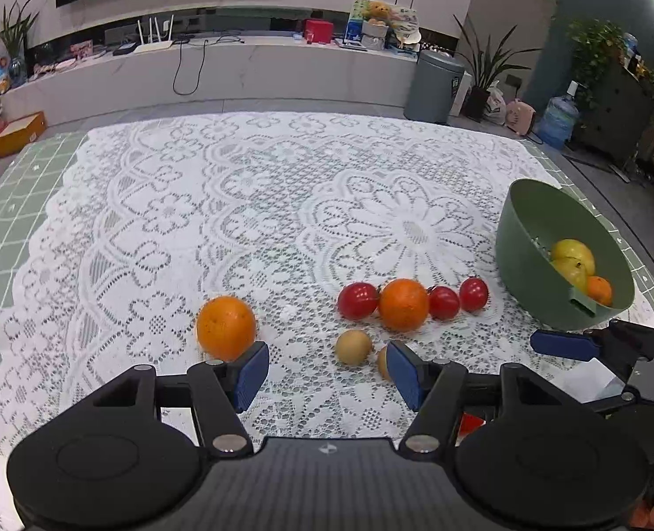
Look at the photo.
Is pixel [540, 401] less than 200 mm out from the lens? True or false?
true
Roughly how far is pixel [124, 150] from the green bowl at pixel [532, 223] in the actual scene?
597 mm
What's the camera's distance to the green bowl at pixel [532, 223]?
382 mm
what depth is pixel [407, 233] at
355 mm
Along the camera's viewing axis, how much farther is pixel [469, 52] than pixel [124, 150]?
1265 mm
